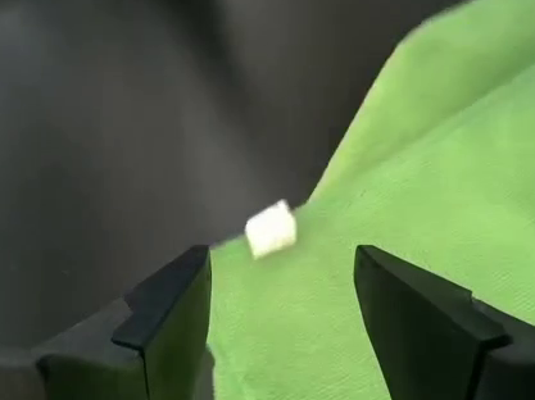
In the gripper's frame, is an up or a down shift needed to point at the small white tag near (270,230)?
down

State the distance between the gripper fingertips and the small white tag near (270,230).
10.4 centimetres

